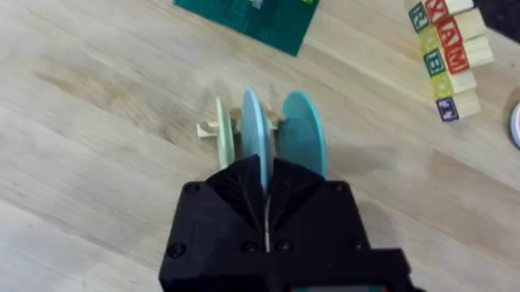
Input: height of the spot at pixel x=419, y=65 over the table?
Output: ~0mm
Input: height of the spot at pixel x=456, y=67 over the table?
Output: ~41mm
